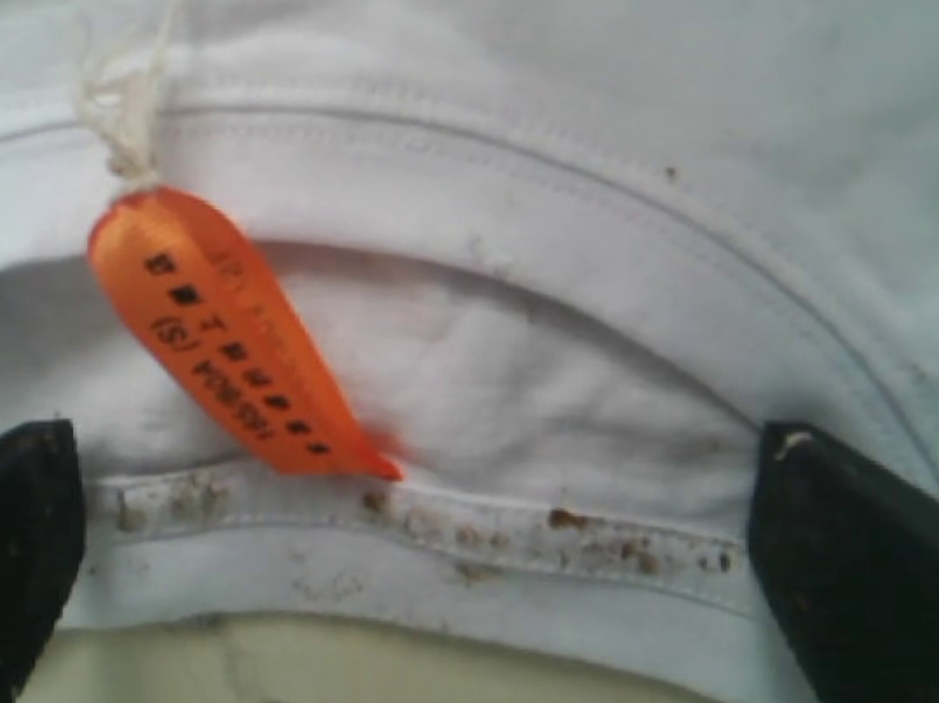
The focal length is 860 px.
the tag at (x=236, y=348) lateral displacement - 2 centimetres left.
